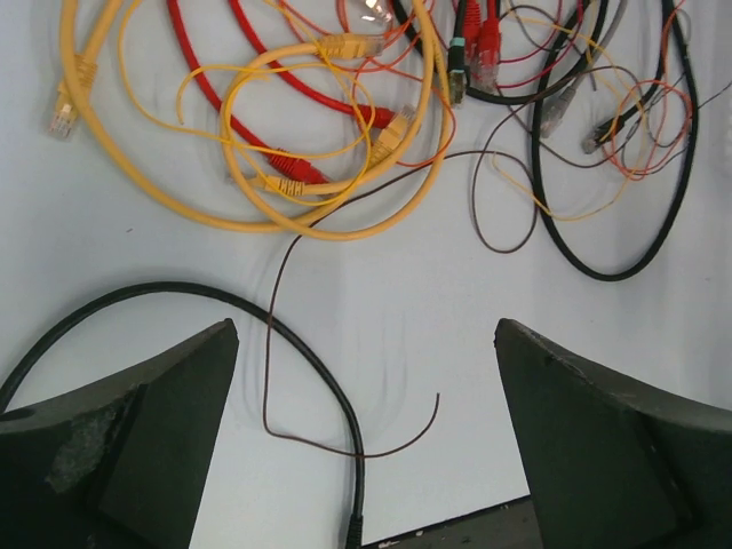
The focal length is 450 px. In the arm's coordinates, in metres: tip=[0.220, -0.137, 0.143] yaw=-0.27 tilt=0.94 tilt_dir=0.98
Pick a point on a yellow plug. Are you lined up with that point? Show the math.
Yellow plug: at (339, 46)
Where the gripper would land if lowered vertically: (281, 305)
Gap right in the image ≈ 0.034 m
Gap up in the image ≈ 0.159 m
Image right, in the arm's axes = (cos(yaw), sin(yaw)) = (cos(-0.27), sin(-0.27)) = (0.964, -0.267)
Image up, in the arm's axes = (-sin(yaw), cos(yaw)) = (0.267, 0.964)
Move = gap right × image right + gap up × image up = 0.034 × (0.964, -0.267) + 0.159 × (0.267, 0.964) = (0.075, 0.144) m
Target = tip + move = (0.220, -0.137) + (0.075, 0.144) = (0.295, 0.007) m
Distance to move = √(0.075² + 0.144²) = 0.162 m
Lined up (within 0.02 m)? 0.162 ≥ 0.02, so no
